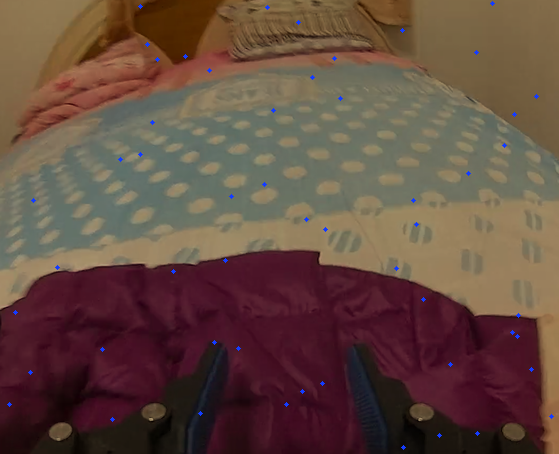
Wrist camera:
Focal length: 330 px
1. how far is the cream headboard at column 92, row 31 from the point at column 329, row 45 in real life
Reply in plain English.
Roughly 115.2 centimetres in a straight line.
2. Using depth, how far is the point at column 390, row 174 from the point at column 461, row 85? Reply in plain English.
~159.3 centimetres
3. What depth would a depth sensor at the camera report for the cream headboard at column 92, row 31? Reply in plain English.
Somewhere near 119.7 centimetres.
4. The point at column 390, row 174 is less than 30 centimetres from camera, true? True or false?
False.
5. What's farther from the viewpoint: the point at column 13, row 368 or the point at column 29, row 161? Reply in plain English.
I think the point at column 29, row 161.
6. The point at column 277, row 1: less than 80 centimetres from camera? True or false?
False.
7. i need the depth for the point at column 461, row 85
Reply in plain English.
That's 147.2 centimetres.
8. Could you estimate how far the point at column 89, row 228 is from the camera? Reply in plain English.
35.0 centimetres, roughly.
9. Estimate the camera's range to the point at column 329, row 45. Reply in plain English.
The point at column 329, row 45 sits about 110.6 centimetres away.
